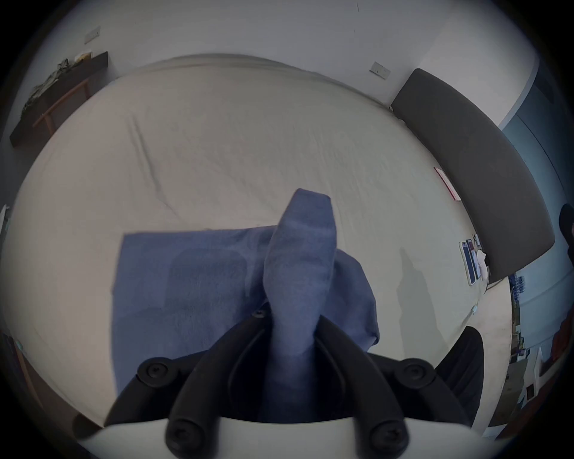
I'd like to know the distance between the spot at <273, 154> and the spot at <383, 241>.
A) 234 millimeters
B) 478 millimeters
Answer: A
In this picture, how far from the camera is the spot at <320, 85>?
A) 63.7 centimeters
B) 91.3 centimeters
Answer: A
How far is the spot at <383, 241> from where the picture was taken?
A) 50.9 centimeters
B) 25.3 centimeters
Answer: B
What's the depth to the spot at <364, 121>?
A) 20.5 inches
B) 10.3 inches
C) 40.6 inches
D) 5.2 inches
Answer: A
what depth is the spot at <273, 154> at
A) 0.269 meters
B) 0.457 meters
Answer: A
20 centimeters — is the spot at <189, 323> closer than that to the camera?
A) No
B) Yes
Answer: B
